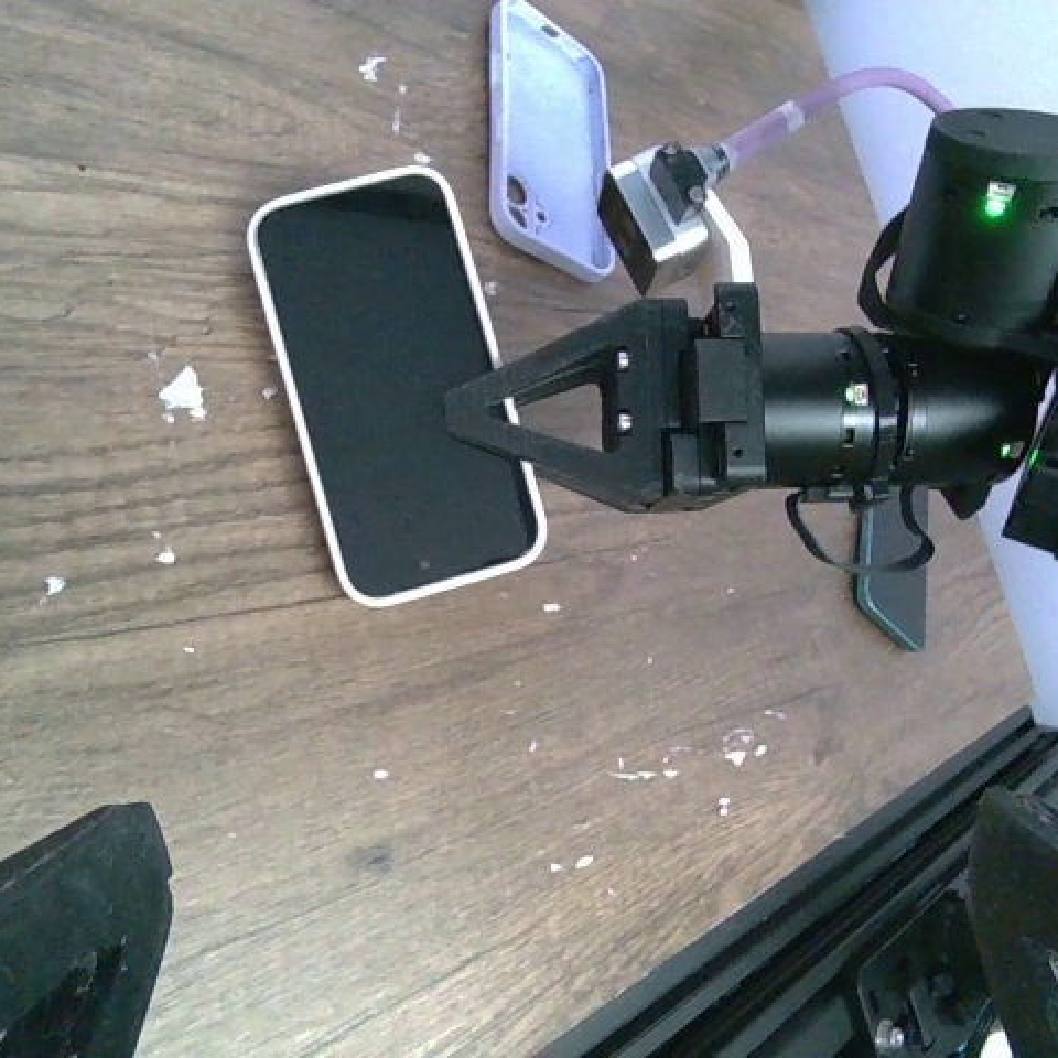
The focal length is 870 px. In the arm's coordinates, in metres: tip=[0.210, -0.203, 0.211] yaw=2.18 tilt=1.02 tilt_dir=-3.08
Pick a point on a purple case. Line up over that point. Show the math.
Purple case: at (549, 153)
Where the gripper would land: (99, 872)
Gap right in the image ≈ 0.154 m
Gap up in the image ≈ 0.353 m
Image right, in the arm's axes = (cos(yaw), sin(yaw)) = (cos(2.18), sin(2.18)) = (-0.572, 0.820)
Image up, in the arm's axes = (-sin(yaw), cos(yaw)) = (-0.820, -0.572)
Move = gap right × image right + gap up × image up = 0.154 × (-0.572, 0.820) + 0.353 × (-0.820, -0.572) = (-0.378, -0.076) m
New position = tip + move = (0.210, -0.203) + (-0.378, -0.076) = (-0.168, -0.279) m
Distance to move = √((-0.378)² + (-0.076)²) = 0.386 m
Already lined up (within 0.02 m)? 0.386 ≥ 0.02, so no
